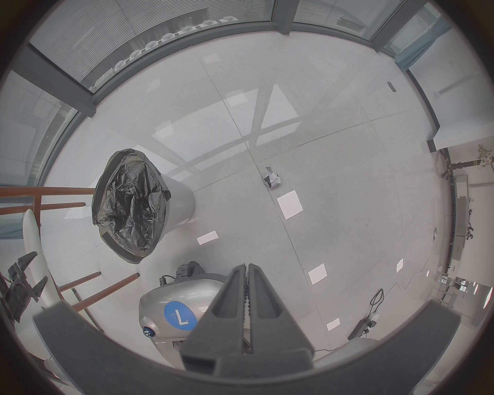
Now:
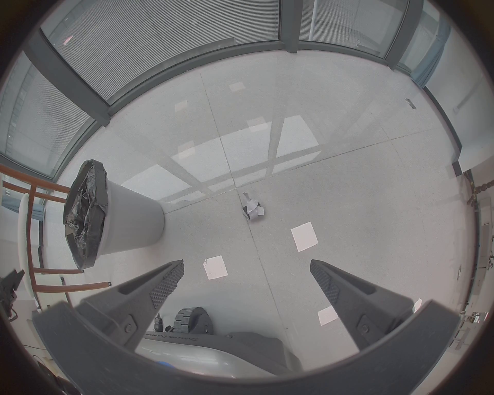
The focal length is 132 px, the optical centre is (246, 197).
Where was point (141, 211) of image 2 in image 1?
[181, 191]
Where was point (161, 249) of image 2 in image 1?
[194, 224]
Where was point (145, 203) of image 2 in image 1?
[180, 184]
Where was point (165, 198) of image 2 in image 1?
[189, 178]
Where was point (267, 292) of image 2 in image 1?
[288, 241]
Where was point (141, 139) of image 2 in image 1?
[145, 124]
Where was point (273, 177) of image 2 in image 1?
[282, 153]
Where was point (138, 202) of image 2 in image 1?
[177, 184]
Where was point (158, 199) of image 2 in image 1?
[181, 180]
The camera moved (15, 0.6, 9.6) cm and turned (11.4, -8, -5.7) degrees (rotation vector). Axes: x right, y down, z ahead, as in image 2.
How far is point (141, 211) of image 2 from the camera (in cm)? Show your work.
Match in image 1: (181, 191)
Lens distortion: too large to triangulate
Depth by eye ≈ 31.3 cm
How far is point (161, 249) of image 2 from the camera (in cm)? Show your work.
Match in image 1: (194, 224)
Lens distortion: too large to triangulate
Depth by eye ≈ 40.7 cm
